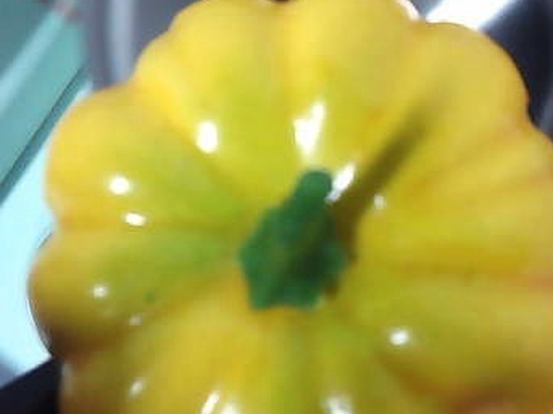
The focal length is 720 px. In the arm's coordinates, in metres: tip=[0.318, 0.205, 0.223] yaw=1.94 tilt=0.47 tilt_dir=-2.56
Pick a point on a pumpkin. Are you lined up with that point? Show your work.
Pumpkin: at (311, 256)
Going straight down, the gripper lands at: (328, 355)
Gap right in the picture ≈ 0.001 m
Gap up in the picture ≈ 0.018 m
Picture right, in the arm's axes = (cos(yaw), sin(yaw)) = (cos(1.94), sin(1.94)) = (-0.361, 0.933)
Picture up, in the arm's axes = (-sin(yaw), cos(yaw)) = (-0.933, -0.361)
Move = gap right · picture right + gap up · picture up = 0.001 · (-0.361, 0.933) + 0.018 · (-0.933, -0.361) = (-0.017, -0.006) m
Goal = tip + move = (0.318, 0.205) + (-0.017, -0.006) = (0.301, 0.199) m
Length of the move = √((-0.017)² + (-0.006)²) = 0.018 m
Lined up (within 0.02 m)? 0.018 < 0.02, so yes
